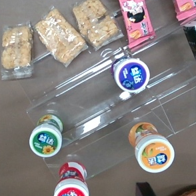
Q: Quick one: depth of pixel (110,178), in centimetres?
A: 63.7 cm
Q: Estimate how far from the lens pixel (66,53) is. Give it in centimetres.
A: 52.1 cm
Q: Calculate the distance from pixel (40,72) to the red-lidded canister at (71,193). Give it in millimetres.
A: 290 mm
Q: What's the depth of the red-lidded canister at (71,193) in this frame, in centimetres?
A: 38.5 cm
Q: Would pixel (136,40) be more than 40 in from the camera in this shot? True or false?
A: False
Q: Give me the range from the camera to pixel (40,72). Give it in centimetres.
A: 57.2 cm
